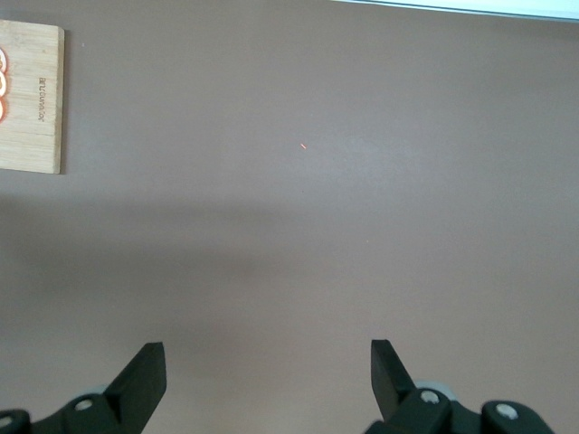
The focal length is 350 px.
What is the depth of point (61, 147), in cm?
58.9
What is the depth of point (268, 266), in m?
0.604
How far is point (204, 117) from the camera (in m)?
0.580
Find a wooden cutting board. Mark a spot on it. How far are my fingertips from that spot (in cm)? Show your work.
Where the fingertips would meet: pixel (268, 345), depth ≈ 16.4 cm
Wooden cutting board: pixel (32, 99), depth ≈ 57.0 cm
Forward = object depth − fingertip depth = 57.0 − 16.4 = 40.6 cm
Right of the fingertips ≈ -41.6 cm
Down from the fingertips ≈ -25.6 cm
Straight-line distance = √(forward² + right² + down²) = √(40.6² + (-41.6)² + (-25.6)²) = 63.5 cm
